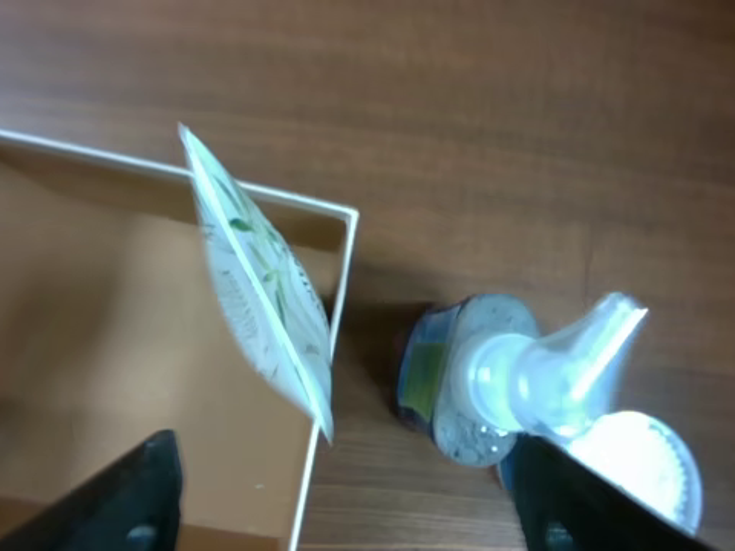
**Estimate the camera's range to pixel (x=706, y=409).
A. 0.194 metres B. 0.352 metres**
B.

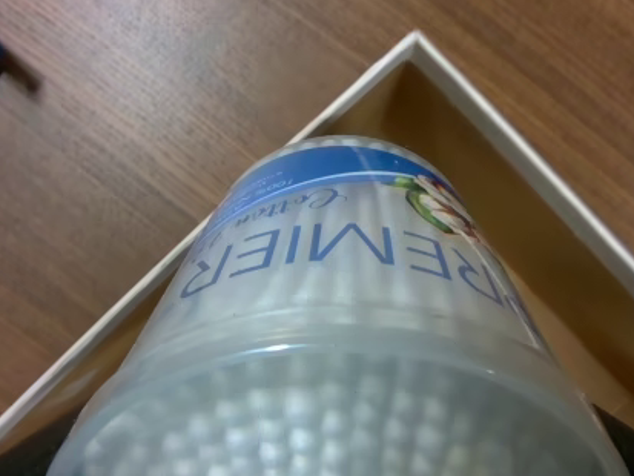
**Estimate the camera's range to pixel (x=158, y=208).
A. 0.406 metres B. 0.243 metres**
B.

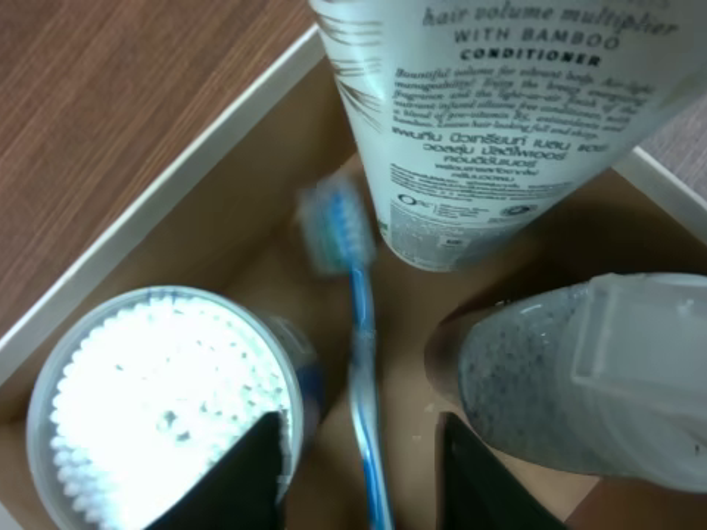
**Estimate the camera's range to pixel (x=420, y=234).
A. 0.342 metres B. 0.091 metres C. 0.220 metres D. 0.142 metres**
D.

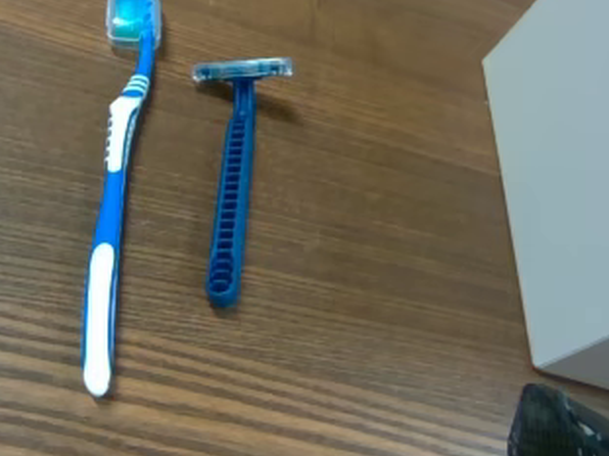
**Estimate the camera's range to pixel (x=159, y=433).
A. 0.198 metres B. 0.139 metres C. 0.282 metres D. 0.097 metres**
A.

